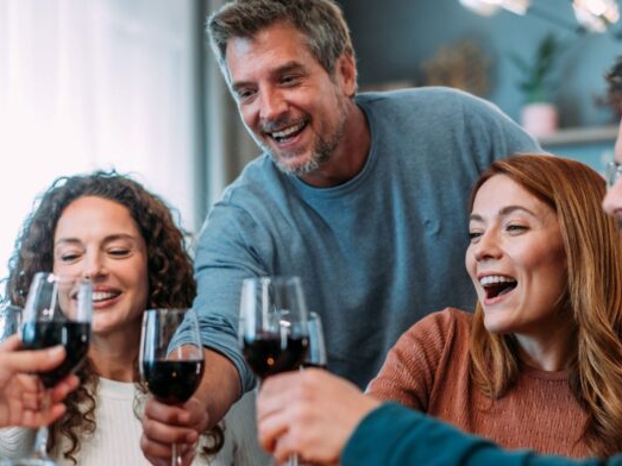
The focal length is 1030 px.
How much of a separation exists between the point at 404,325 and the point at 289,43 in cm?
74

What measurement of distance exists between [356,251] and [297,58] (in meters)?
0.49

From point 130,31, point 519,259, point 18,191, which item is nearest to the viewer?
point 519,259

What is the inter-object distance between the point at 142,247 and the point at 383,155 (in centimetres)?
65

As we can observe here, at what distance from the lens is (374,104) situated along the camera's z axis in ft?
8.87

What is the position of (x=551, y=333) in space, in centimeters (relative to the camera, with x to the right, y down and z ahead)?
(47, 20, 199)

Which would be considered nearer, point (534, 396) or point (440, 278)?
point (534, 396)

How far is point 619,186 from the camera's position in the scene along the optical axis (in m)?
1.36

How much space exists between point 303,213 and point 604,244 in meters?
0.85

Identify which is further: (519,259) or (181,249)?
(181,249)

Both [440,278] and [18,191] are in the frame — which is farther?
[18,191]

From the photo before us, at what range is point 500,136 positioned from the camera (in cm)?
265

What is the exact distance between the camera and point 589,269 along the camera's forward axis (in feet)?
6.30

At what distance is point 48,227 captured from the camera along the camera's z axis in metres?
2.41

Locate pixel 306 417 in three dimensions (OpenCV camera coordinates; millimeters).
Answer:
(-5, 217, 1207)

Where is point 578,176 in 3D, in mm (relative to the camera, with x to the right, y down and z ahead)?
(524, -111, 1988)

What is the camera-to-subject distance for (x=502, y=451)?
1144 mm

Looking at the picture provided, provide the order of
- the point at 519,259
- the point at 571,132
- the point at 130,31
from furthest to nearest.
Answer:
the point at 571,132, the point at 130,31, the point at 519,259

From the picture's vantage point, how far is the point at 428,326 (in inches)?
81.6

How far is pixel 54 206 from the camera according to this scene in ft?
7.99

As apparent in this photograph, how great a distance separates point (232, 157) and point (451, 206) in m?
2.32

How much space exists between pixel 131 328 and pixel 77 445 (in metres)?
0.31

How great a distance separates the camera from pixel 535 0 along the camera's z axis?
584 cm
